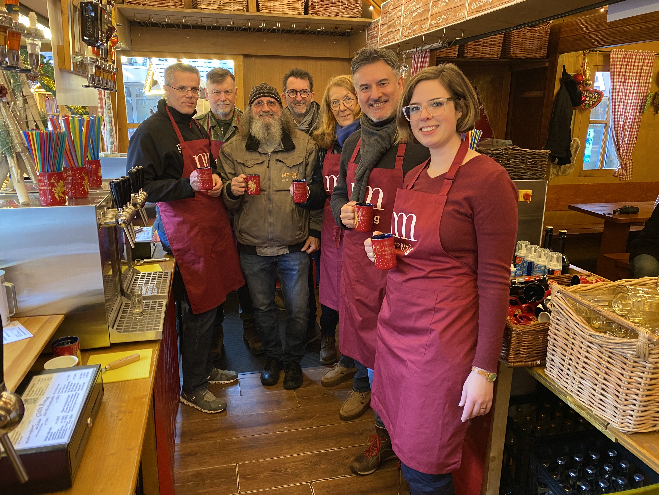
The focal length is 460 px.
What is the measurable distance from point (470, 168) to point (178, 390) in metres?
2.08

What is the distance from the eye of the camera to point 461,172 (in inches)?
56.7

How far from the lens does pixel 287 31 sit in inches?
206

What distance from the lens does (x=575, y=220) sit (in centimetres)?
654

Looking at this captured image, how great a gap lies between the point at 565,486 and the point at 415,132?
140 centimetres

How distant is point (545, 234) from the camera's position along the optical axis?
226cm

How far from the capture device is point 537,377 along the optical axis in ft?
5.12

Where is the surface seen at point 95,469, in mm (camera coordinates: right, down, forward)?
(-575, 544, 1139)

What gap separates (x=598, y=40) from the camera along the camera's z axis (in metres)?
4.64

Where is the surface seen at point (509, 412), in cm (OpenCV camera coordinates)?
(79, 72, 203)

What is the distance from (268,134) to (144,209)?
0.82 m

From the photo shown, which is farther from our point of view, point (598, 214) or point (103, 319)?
point (598, 214)

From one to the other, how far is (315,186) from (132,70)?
143 inches

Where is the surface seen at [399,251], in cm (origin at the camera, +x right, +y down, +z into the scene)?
(24, 1, 162)

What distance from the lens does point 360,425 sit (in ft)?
8.84

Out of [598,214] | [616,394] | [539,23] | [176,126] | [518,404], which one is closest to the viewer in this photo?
[616,394]

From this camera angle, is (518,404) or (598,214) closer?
(518,404)

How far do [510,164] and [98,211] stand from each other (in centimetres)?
213

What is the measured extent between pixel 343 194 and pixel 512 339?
3.56 ft

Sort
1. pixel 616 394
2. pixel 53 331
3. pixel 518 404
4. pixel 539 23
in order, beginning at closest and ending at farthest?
pixel 616 394, pixel 53 331, pixel 518 404, pixel 539 23

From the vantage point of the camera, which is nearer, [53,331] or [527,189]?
[53,331]

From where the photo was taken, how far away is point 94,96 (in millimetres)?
2879

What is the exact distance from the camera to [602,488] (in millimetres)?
1623
